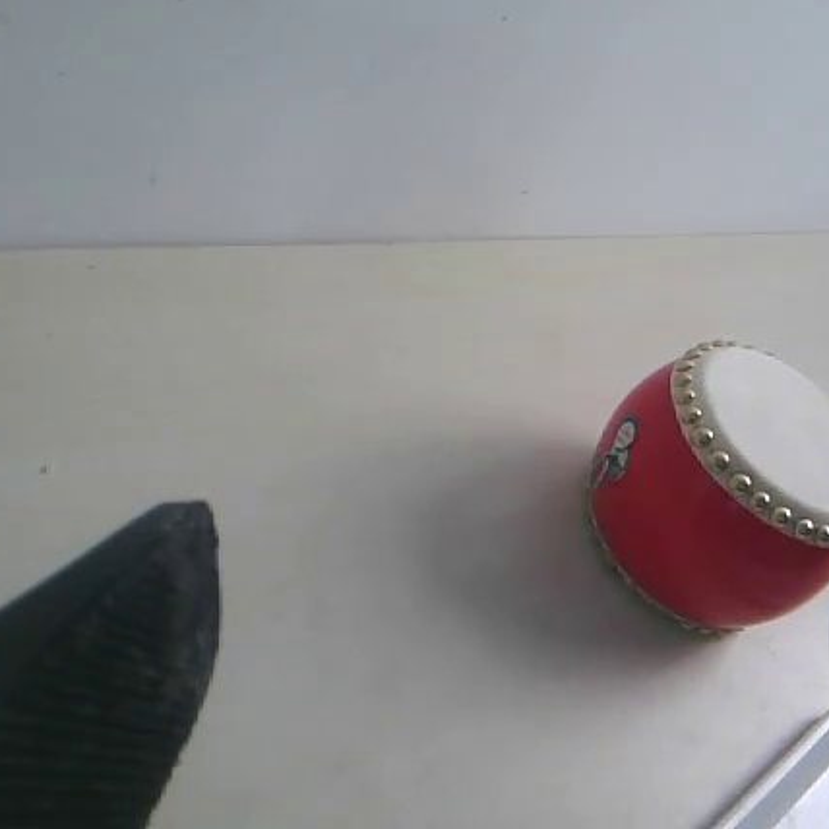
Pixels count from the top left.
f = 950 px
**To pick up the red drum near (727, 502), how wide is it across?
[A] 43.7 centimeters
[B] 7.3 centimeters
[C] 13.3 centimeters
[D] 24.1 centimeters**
C

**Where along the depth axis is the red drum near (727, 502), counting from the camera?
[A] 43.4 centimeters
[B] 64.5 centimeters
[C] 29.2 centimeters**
A

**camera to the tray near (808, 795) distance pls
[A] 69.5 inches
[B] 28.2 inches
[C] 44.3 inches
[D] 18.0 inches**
D

